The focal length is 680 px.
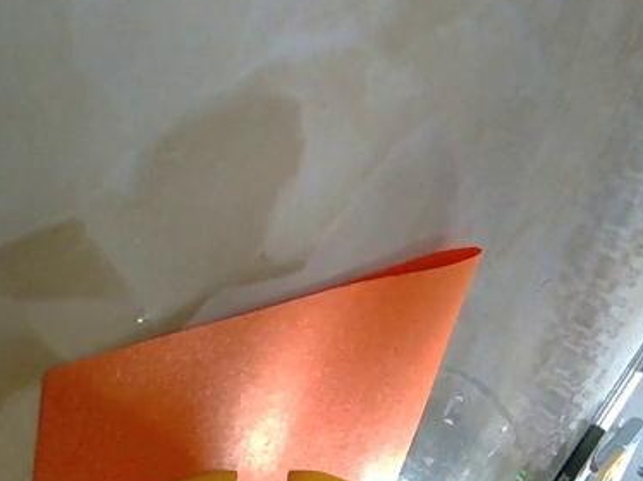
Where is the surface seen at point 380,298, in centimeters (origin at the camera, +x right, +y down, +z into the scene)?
(1.0, 1.0, 11.6)

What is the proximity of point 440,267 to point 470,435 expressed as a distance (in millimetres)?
97

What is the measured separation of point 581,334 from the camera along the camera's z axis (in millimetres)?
310

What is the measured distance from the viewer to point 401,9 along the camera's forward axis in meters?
0.09

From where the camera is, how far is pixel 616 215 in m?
0.27

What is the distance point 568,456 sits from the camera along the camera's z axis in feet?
1.56

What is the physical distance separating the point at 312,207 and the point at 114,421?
3.6 cm

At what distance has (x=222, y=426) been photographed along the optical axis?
0.09 m

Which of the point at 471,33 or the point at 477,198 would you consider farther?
the point at 477,198

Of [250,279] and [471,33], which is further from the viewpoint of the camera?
[471,33]

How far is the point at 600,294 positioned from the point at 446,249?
0.656 feet

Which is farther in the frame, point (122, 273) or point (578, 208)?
point (578, 208)

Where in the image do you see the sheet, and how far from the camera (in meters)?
(269, 373), 0.094 meters

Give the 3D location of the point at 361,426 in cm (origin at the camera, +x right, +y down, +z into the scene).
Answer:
(0.8, 3.6, 13.2)

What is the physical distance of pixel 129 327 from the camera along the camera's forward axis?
0.224 feet

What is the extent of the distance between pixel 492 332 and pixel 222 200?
129 millimetres

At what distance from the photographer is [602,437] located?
53.5 centimetres

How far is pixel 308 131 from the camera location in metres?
0.08
